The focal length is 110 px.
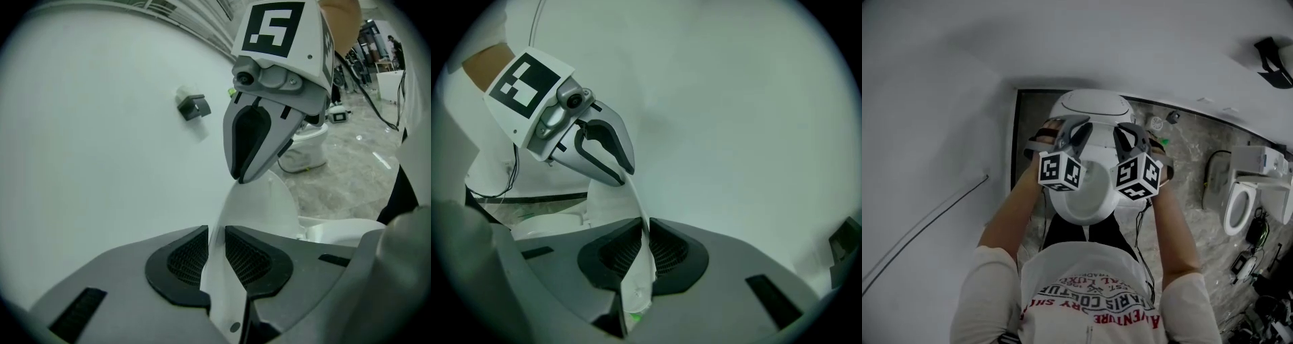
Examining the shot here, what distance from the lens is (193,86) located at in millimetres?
544

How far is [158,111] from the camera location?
0.446 metres

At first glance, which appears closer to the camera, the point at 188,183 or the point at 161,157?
the point at 161,157

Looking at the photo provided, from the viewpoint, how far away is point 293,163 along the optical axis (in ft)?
3.637

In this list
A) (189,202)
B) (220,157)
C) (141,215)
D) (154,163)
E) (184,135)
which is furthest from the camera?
(220,157)

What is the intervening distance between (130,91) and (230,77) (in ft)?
7.049

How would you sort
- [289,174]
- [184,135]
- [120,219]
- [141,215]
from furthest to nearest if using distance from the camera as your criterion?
[289,174]
[184,135]
[141,215]
[120,219]

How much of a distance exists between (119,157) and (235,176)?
0.385m

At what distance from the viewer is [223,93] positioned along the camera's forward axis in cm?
117.4

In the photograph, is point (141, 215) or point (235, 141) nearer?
point (235, 141)

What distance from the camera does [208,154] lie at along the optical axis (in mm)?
659

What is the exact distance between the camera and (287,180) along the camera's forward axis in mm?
1085

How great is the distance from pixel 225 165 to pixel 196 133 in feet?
1.000

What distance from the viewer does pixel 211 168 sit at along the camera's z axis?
2.147 feet

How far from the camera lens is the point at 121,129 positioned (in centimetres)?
30.7

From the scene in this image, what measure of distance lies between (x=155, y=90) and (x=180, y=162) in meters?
0.410

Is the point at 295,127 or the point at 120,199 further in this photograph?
the point at 120,199

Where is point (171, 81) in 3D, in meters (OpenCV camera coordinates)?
(-0.279, -0.581, 0.542)

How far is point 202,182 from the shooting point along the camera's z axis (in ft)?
1.878

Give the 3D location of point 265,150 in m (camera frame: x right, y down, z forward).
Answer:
(0.052, -0.022, 0.106)

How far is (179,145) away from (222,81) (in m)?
1.469

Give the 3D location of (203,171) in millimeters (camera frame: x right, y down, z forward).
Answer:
(-65, -4, 597)

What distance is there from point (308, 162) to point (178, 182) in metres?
1.315
